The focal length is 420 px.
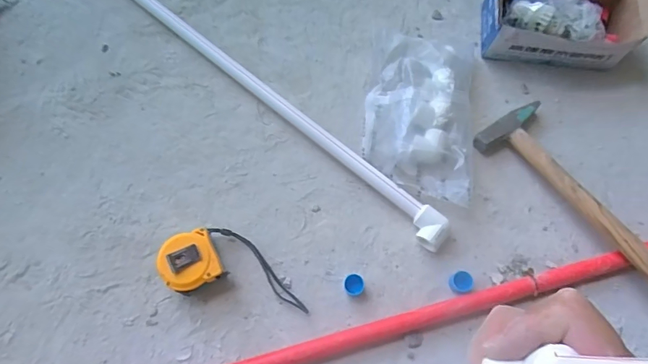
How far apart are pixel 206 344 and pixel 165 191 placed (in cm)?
19.1

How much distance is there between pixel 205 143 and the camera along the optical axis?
21.53 inches

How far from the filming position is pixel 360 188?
0.530 meters

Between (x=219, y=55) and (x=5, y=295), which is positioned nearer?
(x=5, y=295)

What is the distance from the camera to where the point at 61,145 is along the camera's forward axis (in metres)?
0.540

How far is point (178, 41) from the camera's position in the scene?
2.003ft

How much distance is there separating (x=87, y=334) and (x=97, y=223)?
0.407 ft

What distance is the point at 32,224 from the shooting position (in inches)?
19.61

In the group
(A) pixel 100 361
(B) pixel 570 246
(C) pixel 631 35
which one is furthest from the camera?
(C) pixel 631 35

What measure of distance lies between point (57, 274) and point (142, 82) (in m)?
0.270

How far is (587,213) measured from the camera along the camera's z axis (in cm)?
49.3

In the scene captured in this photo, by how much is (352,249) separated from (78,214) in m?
0.331

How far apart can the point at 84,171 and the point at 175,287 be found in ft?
0.671

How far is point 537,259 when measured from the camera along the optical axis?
0.499 metres

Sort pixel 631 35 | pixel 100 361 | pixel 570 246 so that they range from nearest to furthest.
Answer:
pixel 100 361
pixel 570 246
pixel 631 35

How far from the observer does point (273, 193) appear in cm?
52.2

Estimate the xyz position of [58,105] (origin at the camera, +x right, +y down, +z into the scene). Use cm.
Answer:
(-35.2, -10.1, 55.5)

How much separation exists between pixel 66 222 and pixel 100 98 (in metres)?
0.177

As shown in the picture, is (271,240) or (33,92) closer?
(271,240)

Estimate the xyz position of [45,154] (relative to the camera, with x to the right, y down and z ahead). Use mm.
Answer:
(-351, -35, 529)

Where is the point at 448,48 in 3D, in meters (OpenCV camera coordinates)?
(0.169, -0.182, 0.569)

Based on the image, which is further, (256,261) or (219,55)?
(219,55)

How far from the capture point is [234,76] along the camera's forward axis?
558mm
